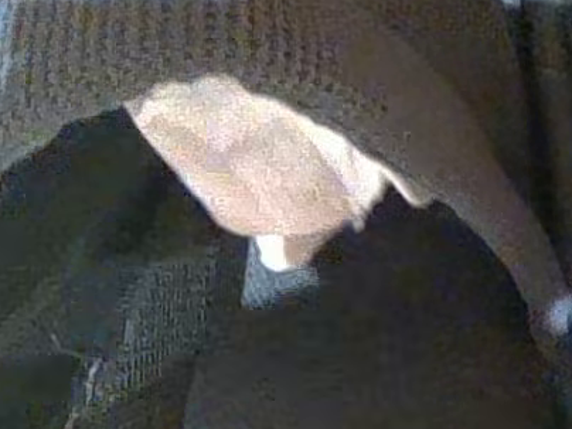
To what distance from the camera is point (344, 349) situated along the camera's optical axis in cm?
13.3

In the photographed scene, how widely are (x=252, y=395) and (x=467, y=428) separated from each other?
31mm

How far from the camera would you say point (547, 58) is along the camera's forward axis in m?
0.115

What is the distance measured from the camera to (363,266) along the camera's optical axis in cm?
13.2

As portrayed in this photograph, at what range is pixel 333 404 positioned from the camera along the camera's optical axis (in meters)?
0.133

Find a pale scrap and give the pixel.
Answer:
[256, 166]

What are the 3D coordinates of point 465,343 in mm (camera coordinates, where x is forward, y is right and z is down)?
(129, 25, 18)

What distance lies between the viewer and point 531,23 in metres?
0.116

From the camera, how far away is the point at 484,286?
12.8 centimetres

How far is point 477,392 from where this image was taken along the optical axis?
0.128 metres

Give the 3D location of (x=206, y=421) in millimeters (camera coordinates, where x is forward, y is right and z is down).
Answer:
(137, -10, 29)

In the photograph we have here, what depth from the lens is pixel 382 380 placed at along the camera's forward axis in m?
0.132
